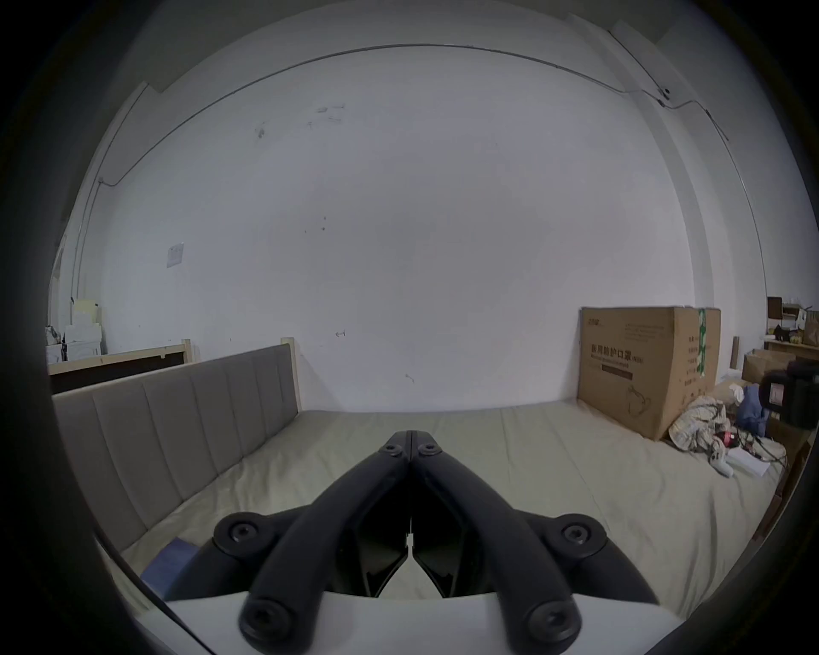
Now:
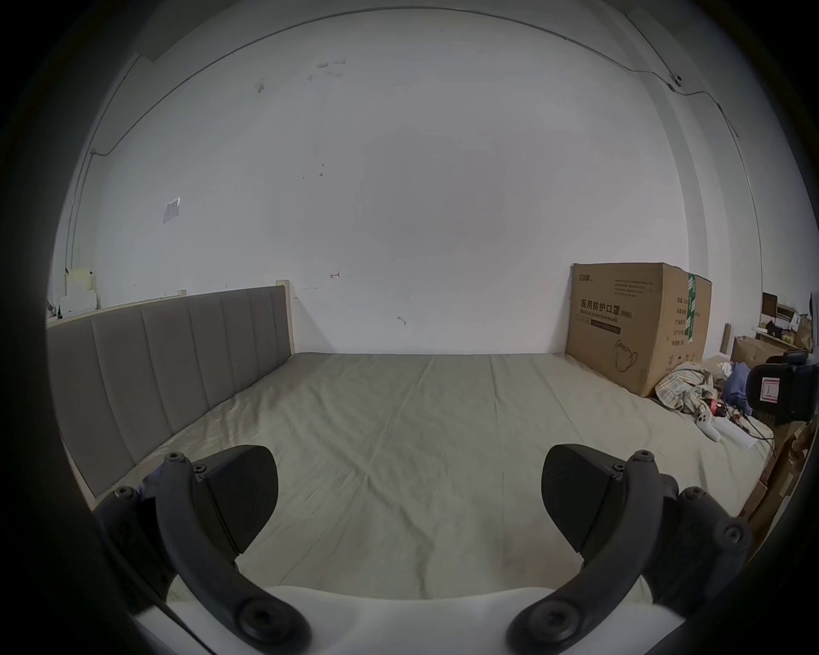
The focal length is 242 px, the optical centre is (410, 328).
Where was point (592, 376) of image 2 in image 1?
[605, 423]
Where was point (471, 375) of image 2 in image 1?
[482, 434]
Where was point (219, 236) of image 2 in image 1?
[223, 287]
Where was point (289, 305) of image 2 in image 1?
[295, 363]
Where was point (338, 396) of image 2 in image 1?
[348, 466]
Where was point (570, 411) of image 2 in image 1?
[583, 470]
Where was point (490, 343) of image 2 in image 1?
[500, 396]
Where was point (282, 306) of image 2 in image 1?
[287, 365]
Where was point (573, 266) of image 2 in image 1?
[582, 310]
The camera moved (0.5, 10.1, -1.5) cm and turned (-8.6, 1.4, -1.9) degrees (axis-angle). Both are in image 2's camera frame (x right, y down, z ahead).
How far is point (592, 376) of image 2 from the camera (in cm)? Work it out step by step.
In image 1: (605, 423)
Lens distortion: too large to triangulate
Estimated depth ≈ 82.4 cm
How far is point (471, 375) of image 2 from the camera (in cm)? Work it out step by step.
In image 1: (482, 434)
Lens distortion: too large to triangulate
Estimated depth ≈ 90.3 cm
